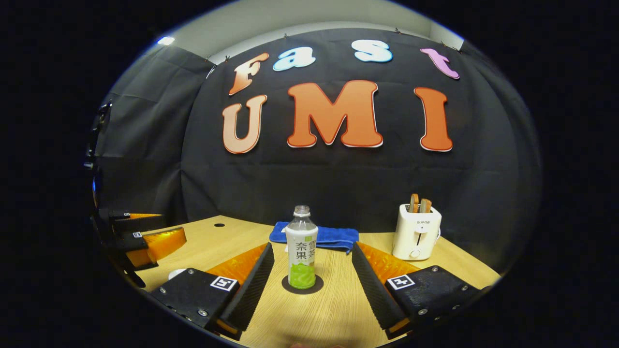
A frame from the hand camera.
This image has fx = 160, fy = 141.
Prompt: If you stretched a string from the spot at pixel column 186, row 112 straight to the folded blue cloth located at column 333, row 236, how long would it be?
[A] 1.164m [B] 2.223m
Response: A

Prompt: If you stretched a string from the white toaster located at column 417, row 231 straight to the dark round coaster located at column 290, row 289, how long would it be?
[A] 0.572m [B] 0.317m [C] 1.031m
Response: B

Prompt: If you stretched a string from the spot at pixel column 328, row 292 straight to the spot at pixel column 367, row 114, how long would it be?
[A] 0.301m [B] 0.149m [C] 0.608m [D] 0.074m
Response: C

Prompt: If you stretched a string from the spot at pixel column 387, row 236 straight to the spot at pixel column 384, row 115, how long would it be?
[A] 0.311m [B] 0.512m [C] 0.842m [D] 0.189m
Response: B

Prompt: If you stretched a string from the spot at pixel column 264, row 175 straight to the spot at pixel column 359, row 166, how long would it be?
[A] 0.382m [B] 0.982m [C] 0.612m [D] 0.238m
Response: A

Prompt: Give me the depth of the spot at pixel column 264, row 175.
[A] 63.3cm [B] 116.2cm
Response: A

